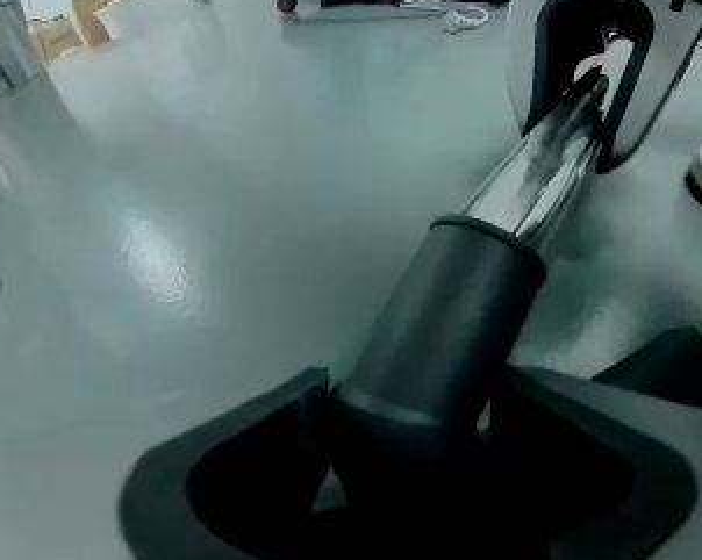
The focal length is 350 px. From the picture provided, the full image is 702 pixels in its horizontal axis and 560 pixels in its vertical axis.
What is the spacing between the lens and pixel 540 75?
142mm

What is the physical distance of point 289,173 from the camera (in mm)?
295

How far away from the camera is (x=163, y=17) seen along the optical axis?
6.259 ft

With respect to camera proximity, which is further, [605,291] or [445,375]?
[605,291]

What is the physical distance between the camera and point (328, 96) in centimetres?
38.4

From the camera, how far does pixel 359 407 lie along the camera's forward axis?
3.55 inches

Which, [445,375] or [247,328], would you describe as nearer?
[445,375]

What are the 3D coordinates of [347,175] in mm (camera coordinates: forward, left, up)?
(278, 4, 85)

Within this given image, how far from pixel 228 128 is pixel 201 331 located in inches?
10.31

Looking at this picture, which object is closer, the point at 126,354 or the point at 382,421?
the point at 382,421

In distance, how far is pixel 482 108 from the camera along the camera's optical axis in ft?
1.019

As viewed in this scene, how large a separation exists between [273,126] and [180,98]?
24.2cm

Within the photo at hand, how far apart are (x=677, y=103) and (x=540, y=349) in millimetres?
380

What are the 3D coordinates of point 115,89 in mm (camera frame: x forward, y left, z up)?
(613, 514, 369)

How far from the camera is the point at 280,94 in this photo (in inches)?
16.29

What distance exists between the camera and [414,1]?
64.9 centimetres

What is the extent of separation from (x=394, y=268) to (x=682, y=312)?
0.571 ft
